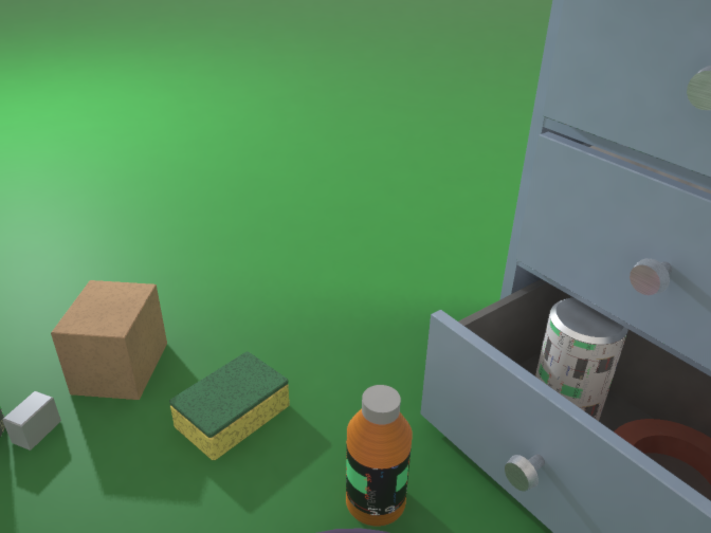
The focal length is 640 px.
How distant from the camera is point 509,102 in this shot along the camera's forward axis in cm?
144.7

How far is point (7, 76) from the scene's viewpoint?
155.1 centimetres

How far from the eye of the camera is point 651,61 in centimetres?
45.0

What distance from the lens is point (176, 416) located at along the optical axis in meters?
0.618

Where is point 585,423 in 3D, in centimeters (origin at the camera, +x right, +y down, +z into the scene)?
(16.5, 11.3, 46.5)

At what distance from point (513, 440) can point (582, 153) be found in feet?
0.787

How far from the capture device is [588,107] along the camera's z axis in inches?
19.70

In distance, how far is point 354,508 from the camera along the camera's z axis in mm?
549

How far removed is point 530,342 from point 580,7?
0.347 meters

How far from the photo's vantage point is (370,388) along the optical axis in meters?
0.511

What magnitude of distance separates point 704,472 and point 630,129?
321mm

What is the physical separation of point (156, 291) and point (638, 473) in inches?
19.47

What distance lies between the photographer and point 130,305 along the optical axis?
66.2 centimetres

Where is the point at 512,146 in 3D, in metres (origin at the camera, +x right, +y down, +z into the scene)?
(0.300, -0.230, 1.238)

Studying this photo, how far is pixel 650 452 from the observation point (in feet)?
1.976

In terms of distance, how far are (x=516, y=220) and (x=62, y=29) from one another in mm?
1818

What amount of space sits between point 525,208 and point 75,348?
1.486 ft

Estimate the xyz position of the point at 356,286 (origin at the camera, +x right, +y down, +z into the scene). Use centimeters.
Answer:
(0.1, 2.6, 84.4)
